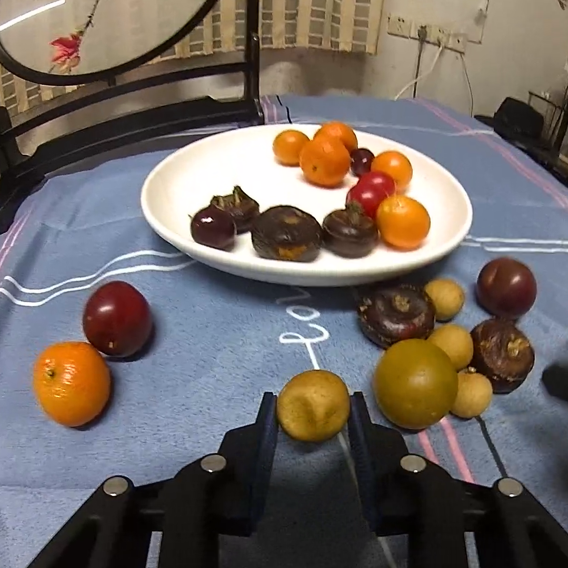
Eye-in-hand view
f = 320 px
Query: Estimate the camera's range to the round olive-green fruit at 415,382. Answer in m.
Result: 0.123 metres.
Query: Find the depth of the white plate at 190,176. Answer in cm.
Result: 25.1 centimetres.
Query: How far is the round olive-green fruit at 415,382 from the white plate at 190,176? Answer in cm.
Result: 24.9 centimetres.
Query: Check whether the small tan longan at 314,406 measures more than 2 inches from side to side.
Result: No.
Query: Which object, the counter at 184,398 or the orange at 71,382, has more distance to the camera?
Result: The counter.
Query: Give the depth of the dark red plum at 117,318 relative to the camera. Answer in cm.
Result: 13.6 centimetres.
